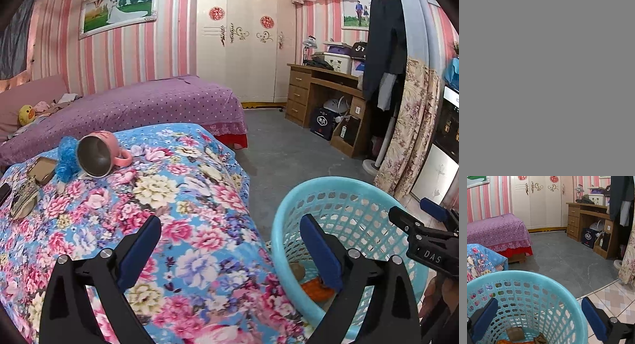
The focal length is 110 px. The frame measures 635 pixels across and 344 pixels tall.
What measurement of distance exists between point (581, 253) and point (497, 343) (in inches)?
58.75

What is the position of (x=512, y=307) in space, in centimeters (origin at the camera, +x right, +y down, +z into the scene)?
(-10.3, 13.1, 25.4)

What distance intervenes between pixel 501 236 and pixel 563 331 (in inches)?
38.22

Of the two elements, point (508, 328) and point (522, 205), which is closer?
point (508, 328)

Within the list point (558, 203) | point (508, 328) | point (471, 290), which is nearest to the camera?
point (471, 290)

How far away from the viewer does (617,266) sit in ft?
3.844

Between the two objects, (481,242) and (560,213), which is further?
(560,213)

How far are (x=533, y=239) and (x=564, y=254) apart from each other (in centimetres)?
83.0

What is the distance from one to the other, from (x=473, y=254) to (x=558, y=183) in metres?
2.625

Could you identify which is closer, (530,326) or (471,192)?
(530,326)

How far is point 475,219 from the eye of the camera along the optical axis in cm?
217.1

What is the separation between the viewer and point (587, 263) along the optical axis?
4.143 feet

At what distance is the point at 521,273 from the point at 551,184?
102.88 inches

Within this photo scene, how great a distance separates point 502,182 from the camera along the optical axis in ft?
6.644

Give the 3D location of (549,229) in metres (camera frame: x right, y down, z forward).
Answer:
(-0.016, -0.756, 2.581)

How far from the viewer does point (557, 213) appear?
8.083ft

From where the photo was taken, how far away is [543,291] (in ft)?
0.697

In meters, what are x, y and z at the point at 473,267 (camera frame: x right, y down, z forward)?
(-0.259, 0.021, 0.283)

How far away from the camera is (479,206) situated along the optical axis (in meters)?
2.058

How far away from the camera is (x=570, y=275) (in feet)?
3.403

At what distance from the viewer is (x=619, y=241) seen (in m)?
1.302

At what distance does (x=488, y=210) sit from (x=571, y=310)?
9.895 ft

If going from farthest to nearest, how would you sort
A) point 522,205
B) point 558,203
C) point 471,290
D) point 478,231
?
point 558,203, point 522,205, point 478,231, point 471,290
